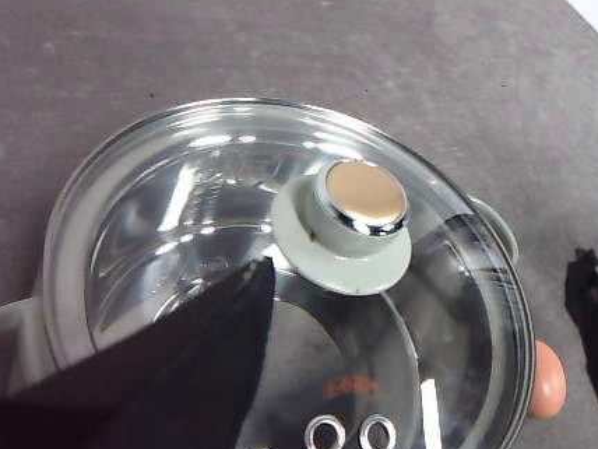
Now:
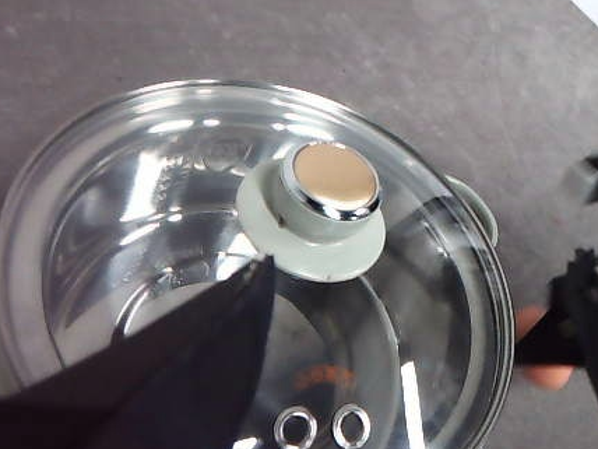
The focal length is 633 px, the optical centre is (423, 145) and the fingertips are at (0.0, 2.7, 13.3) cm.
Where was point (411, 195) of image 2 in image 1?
[434, 213]
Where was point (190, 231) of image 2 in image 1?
[222, 243]
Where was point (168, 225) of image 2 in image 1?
[200, 237]
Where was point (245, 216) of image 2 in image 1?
[278, 229]
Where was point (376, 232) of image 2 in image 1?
[402, 248]
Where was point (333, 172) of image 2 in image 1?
[363, 188]
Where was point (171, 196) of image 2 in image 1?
[203, 209]
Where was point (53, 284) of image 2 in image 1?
[95, 290]
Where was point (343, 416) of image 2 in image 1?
[369, 425]
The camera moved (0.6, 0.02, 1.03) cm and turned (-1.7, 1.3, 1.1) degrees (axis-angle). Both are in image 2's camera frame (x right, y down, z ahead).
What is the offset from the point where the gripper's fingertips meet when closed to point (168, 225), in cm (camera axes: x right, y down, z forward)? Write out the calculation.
Match in image 1: (200, 237)
Lens distortion: small
With the camera's turn undone = (200, 237) rotated by (1.7, -1.3, -1.1) degrees = (186, 223)
Shift in x = 186 − 168 = 18 px
Pixels from centre = 186 − 423 = -237 px
Depth = (focal length × move right − pixels from centre × move ahead) / shift = (633 × 0.6 − (-237) × 1.03) / 18 = (379.8 − (-244.11)) / 18 = 623.91 / 18 = 34.7 cm
Right of the camera = (x − centre x) × depth / focal length = (168 − 423) × 34.7 / 633 = -14.0 cm
Down from the camera = (y − centre y) × depth / focal length = (225 − 145) × 34.7 / 633 = 4.4 cm
Offset = (right, down, depth) − fingertips = (-14.0, 4.4, 34.7) − (0.0, 2.7, 13.3) = (-14.0, 1.7, 21.4) cm
Would the fingertips close on that exact spot? no
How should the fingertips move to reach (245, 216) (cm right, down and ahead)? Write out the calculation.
Match in image 1: (278, 229)
Lens distortion: small
With the camera's turn undone = (278, 229) rotated by (1.7, -1.3, -1.1) degrees = (265, 213)
Shift in x = 265 − 245 = 20 px
Pixels from centre = 265 − 423 = -158 px
Depth = (focal length × move right − pixels from centre × move ahead) / shift = (633 × 0.6 − (-158) × 1.03) / 20 = (379.8 − (-162.74)) / 20 = 542.54 / 20 = 27.1 cm
Right of the camera = (x − centre x) × depth / focal length = (245 − 423) × 27.1 / 633 = -7.6 cm
Down from the camera = (y − centre y) × depth / focal length = (216 − 145) × 27.1 / 633 = 3.0 cm
Offset = (right, down, depth) − fingertips = (-7.6, 3.0, 27.1) − (0.0, 2.7, 13.3) = (-7.6, 0.3, 13.8) cm
Would the fingertips close on that exact spot? no
